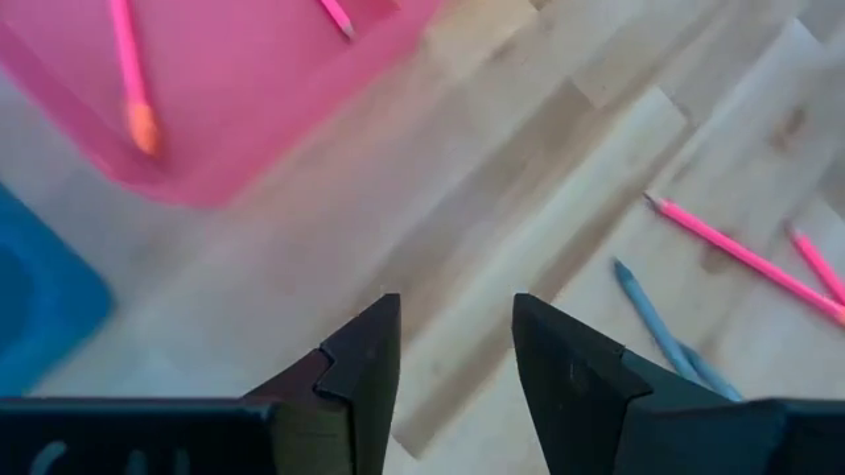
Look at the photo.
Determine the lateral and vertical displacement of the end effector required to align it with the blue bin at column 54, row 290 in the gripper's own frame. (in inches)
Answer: 7.2 to the left, 1.3 down
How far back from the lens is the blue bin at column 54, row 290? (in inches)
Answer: 7.7
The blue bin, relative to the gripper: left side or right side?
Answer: left
